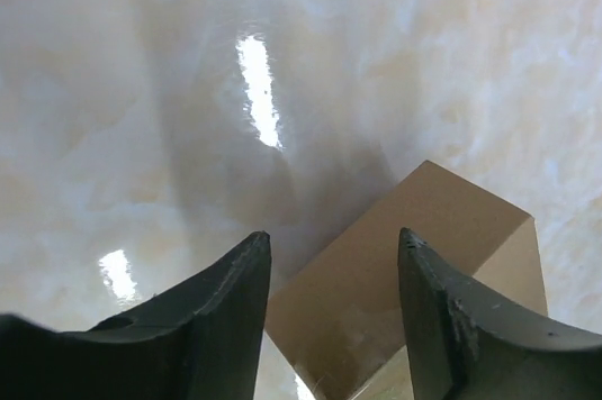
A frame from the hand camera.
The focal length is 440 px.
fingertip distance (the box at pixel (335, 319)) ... 1 in
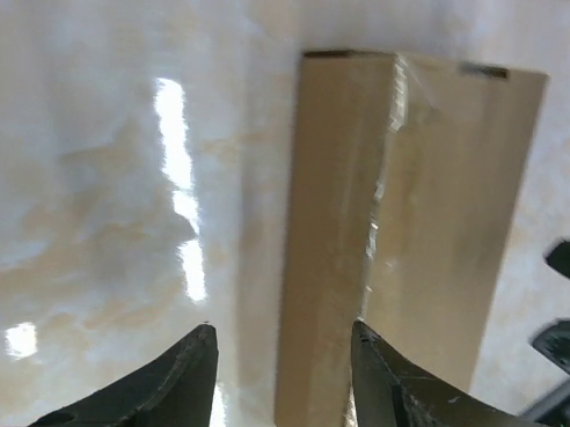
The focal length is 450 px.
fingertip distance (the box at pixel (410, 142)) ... 3 in
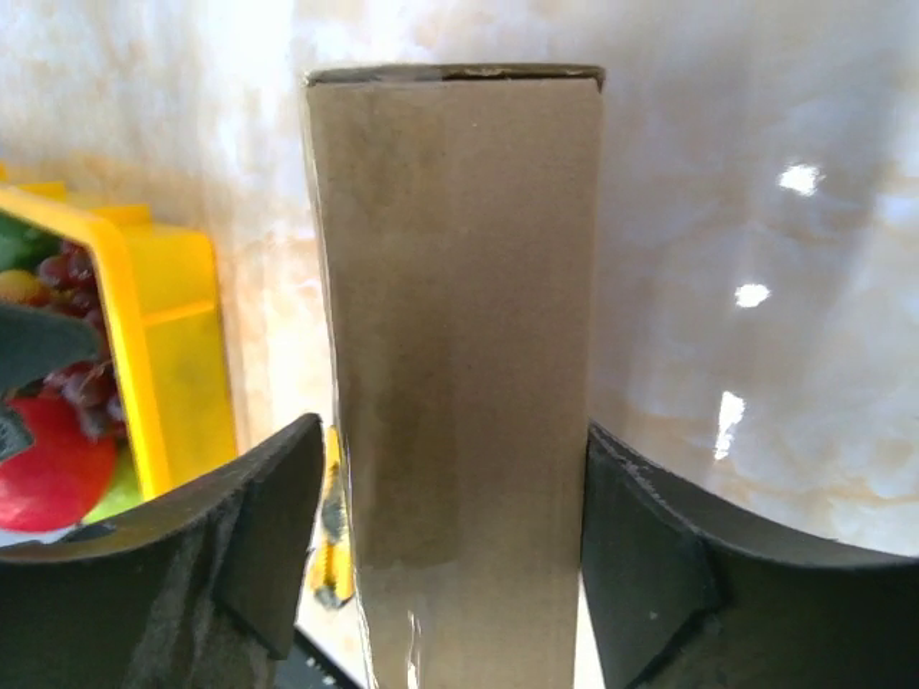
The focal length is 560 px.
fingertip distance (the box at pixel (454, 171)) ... 3 in
